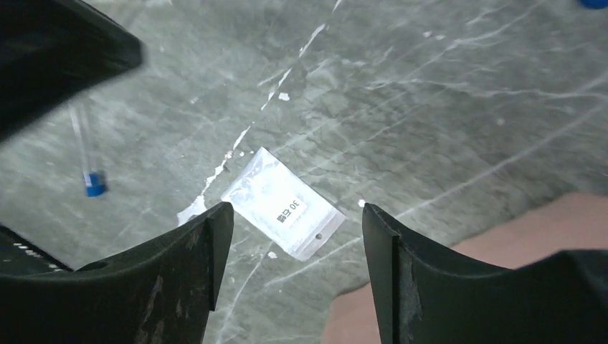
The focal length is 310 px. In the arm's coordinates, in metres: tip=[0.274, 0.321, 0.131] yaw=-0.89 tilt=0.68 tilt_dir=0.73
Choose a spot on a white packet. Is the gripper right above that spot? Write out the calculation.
White packet: pixel (271, 197)
Where the gripper would land: (309, 165)
Gap right in the image: about -0.033 m
Gap up in the image: about -0.028 m
Image right, in the arm's axes = (cos(yaw), sin(yaw)) = (cos(-0.89), sin(-0.89)) = (0.629, -0.777)
Image up, in the arm's axes = (-sin(yaw), cos(yaw)) = (0.777, 0.629)
Move = gap right * image right + gap up * image up = -0.033 * (0.629, -0.777) + (-0.028) * (0.777, 0.629) = (-0.043, 0.008) m
Goal = tip + move = (0.274, 0.321) + (-0.043, 0.008) = (0.231, 0.329) m
Length of the move = sqrt((-0.043)^2 + 0.008^2) = 0.044 m
Lined up (within 0.02 m)? 0.044 >= 0.02, so no
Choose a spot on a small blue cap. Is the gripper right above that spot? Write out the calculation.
Small blue cap: pixel (94, 178)
Where the gripper would land: (309, 165)
Gap right in the image: about -0.189 m
Gap up in the image: about -0.011 m
Image right, in the arm's axes = (cos(yaw), sin(yaw)) = (cos(-0.89), sin(-0.89)) = (0.629, -0.777)
Image up, in the arm's axes = (-sin(yaw), cos(yaw)) = (0.777, 0.629)
Move = gap right * image right + gap up * image up = -0.189 * (0.629, -0.777) + (-0.011) * (0.777, 0.629) = (-0.127, 0.140) m
Goal = tip + move = (0.274, 0.321) + (-0.127, 0.140) = (0.147, 0.461) m
Length of the move = sqrt((-0.127)^2 + 0.140^2) = 0.189 m
Lined up (within 0.02 m)? 0.189 >= 0.02, so no
